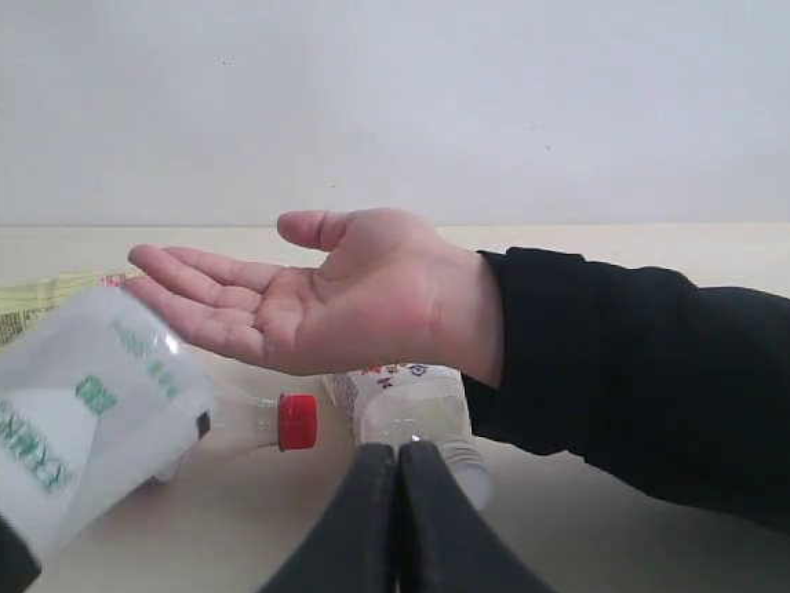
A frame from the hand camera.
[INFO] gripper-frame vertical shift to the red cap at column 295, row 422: Down: 4.4 inches.
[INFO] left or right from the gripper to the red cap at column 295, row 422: Left.
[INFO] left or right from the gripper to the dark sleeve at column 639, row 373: Right.
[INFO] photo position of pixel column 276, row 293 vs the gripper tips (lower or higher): Higher.
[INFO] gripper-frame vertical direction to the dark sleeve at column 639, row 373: Down.
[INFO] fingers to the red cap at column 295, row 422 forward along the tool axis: 8.5 inches.
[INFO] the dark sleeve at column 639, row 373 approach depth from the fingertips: 5.0 inches.
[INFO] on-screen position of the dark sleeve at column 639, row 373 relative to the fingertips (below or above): Above.
